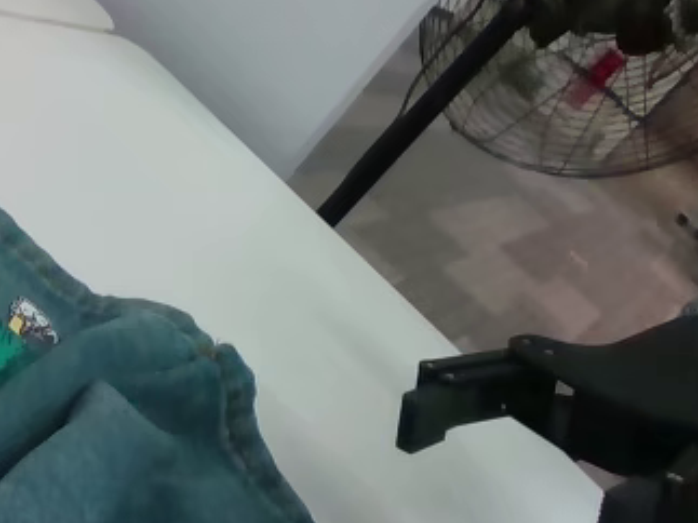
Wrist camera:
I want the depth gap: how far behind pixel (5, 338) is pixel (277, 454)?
Roughly 0.092 m
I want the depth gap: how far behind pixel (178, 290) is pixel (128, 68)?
Roughly 0.227 m
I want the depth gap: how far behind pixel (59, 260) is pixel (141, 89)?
Roughly 0.271 m
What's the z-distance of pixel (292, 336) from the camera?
Roughly 0.675 m
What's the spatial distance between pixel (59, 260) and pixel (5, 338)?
Roughly 0.098 m
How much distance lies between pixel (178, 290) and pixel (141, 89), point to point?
Roughly 0.246 m
